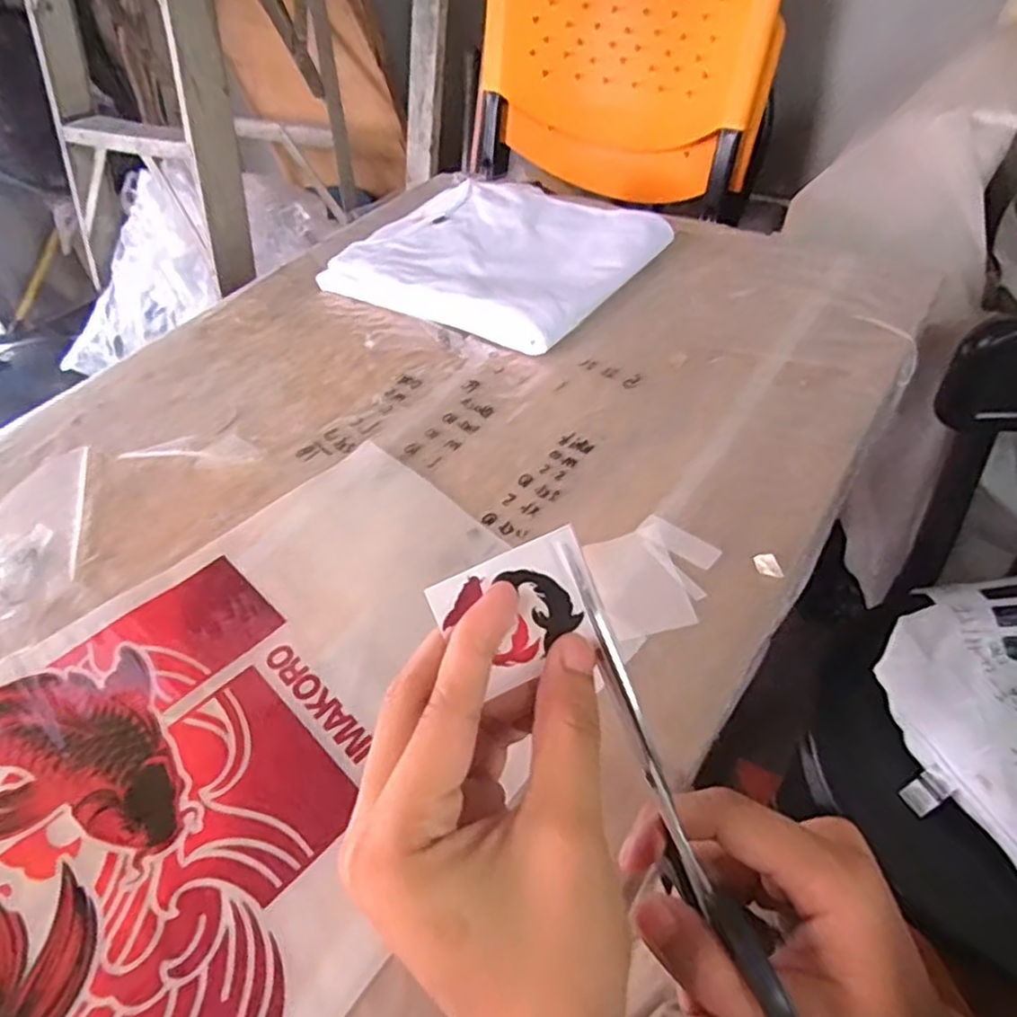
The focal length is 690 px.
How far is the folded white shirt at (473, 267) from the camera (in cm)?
65.0
